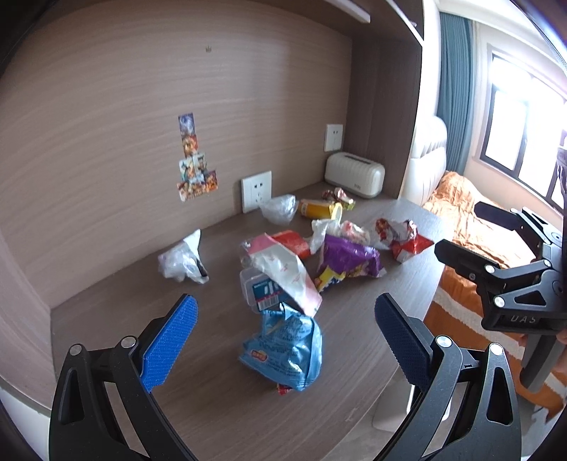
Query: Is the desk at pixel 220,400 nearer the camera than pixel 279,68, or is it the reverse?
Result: The desk at pixel 220,400.
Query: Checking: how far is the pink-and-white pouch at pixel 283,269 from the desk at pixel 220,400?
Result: 18.7 centimeters.
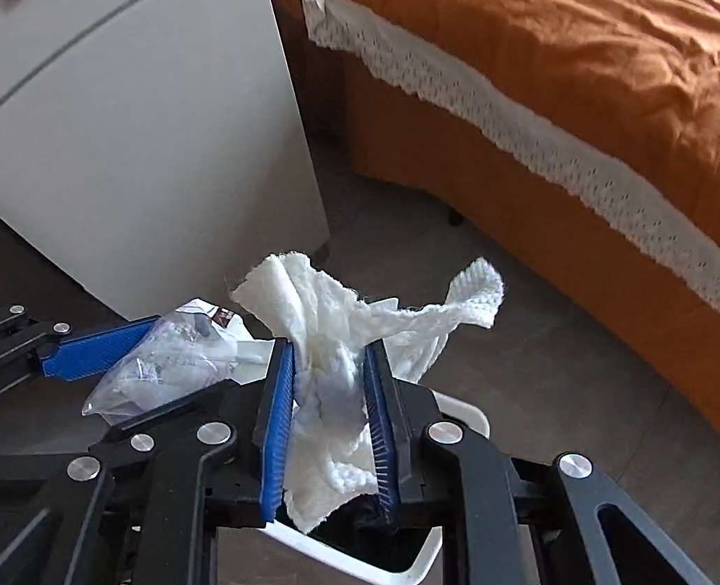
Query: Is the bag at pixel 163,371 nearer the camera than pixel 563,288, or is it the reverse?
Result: The bag at pixel 163,371.
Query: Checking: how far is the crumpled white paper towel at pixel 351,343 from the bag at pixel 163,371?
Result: 6.7 centimeters.
